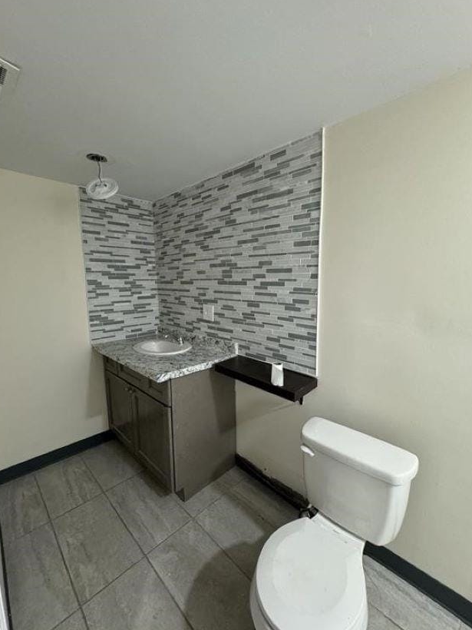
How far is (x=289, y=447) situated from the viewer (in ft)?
5.04

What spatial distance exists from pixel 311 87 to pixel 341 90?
4.6 inches

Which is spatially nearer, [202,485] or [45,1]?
[45,1]

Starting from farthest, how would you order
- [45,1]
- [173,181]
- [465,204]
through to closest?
1. [173,181]
2. [465,204]
3. [45,1]

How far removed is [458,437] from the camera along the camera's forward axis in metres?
0.99

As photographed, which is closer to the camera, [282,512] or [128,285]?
[282,512]

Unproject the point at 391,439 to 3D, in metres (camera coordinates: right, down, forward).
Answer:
(0.69, 0.55, 1.14)

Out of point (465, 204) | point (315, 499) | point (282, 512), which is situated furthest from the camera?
point (282, 512)

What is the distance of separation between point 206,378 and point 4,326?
1.33m

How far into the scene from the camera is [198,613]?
106cm

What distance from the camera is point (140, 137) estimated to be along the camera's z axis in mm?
1295

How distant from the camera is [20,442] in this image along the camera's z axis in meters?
1.78

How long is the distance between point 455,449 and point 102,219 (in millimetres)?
2479

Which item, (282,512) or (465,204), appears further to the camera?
(282,512)

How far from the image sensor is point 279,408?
5.14 ft

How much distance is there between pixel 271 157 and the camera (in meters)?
1.43

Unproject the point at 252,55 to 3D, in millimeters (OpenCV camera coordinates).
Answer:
(54, -820, 837)

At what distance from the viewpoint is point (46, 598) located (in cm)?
111

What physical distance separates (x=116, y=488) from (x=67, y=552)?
1.33ft

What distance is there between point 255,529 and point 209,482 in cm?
43

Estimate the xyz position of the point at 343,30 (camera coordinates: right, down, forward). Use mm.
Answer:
(310, -819, 760)

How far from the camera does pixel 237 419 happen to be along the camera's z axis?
72.1 inches

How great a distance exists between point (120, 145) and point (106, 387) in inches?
66.4
